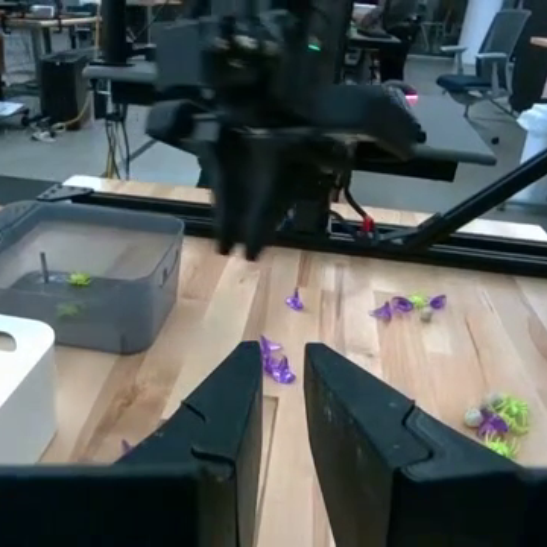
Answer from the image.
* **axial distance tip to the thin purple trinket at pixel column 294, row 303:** 15.4in.
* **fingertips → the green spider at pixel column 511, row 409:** 14.2in.
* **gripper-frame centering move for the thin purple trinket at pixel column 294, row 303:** 1.8in right; 5.9in down.
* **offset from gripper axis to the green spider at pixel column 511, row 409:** 8.1in right; 7.0in down.
